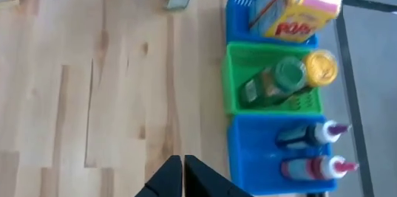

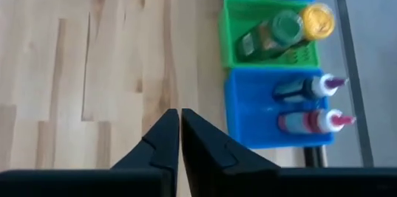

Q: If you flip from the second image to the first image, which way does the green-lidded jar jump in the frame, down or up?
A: Down.
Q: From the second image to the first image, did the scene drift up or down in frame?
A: Down.
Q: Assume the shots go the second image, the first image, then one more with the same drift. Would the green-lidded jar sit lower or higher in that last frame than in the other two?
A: Lower.
